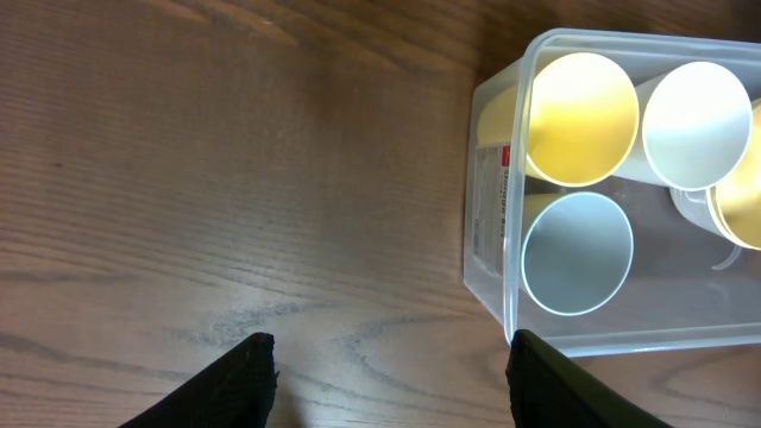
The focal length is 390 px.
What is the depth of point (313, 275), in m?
0.294
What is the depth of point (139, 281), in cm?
27.0
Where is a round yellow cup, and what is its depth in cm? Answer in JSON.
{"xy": [585, 106], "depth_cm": 25.5}
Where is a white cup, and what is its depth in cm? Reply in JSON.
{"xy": [696, 113], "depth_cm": 24.2}
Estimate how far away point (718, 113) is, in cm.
24.1
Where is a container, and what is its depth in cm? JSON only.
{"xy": [685, 303], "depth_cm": 36.7}
